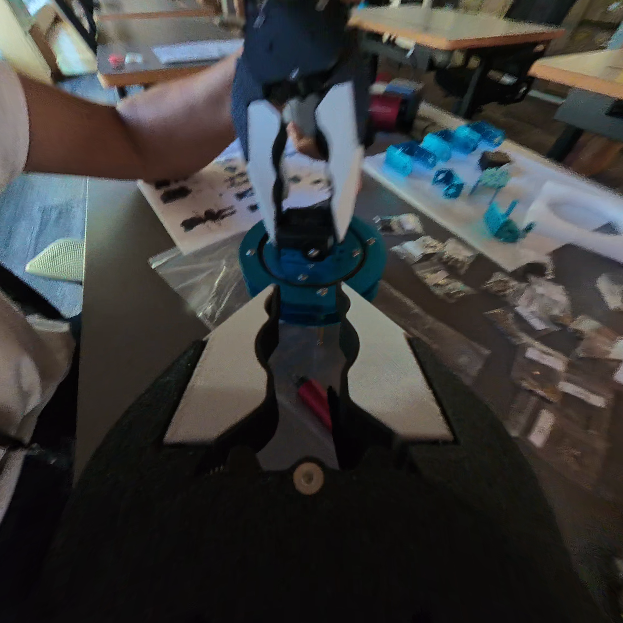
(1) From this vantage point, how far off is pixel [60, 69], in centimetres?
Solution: 338.1 centimetres
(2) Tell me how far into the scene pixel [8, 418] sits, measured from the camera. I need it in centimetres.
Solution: 25.1 centimetres
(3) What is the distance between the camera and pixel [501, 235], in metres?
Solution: 0.336 metres
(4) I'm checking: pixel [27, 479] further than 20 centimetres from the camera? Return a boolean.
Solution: true
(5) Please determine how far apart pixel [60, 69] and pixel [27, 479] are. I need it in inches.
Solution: 213.9 inches
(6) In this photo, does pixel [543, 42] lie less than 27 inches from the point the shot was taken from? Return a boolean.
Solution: false
